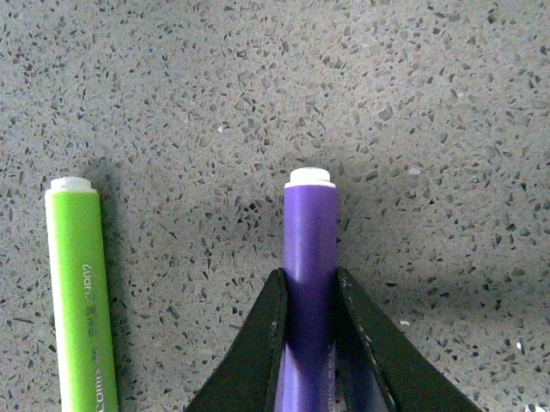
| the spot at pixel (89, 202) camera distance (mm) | 110 |
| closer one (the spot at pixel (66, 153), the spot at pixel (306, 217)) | spot at pixel (306, 217) |
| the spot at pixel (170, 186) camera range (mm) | 113 |
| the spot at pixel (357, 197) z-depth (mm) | 104 |
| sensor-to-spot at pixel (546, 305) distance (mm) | 95 |
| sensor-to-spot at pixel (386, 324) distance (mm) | 75 |
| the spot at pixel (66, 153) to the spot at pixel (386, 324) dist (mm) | 117 |
